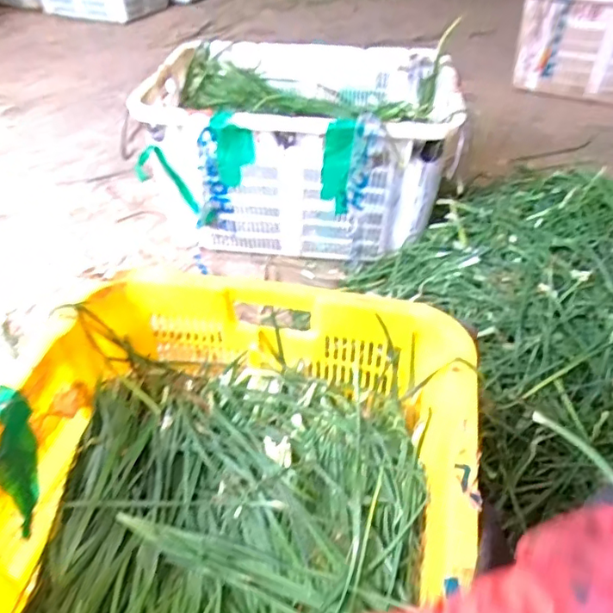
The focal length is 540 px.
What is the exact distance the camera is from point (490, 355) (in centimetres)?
95.0

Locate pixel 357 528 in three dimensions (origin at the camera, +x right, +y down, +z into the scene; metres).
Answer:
(0.056, 0.241, 0.587)

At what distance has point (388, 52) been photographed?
49.90 inches

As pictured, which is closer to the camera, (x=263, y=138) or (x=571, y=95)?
(x=263, y=138)

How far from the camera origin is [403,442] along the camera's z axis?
63.2 centimetres

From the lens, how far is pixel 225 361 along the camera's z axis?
2.380ft

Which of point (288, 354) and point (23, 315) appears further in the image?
point (23, 315)

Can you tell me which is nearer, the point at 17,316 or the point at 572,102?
the point at 17,316

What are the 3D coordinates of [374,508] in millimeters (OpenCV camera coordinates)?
(76, 226, 605)

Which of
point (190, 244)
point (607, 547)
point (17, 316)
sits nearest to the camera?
point (607, 547)

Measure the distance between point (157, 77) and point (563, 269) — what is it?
91.6 cm

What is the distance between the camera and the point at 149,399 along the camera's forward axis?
2.192 feet

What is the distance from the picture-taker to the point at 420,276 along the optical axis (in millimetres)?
1071

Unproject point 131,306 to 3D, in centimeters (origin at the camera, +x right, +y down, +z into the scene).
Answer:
(-22.1, -0.1, 68.0)

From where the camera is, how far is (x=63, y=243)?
1326mm

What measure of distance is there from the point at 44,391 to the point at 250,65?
1.021 meters

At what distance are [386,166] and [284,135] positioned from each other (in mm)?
205

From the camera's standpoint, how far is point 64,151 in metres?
1.686

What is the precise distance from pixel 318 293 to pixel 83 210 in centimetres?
101.4

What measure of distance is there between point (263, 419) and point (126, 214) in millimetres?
885

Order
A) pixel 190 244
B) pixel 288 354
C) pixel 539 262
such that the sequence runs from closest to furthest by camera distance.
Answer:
pixel 288 354 → pixel 539 262 → pixel 190 244

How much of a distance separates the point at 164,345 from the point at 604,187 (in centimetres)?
87.5

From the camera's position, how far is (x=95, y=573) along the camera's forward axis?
578 mm
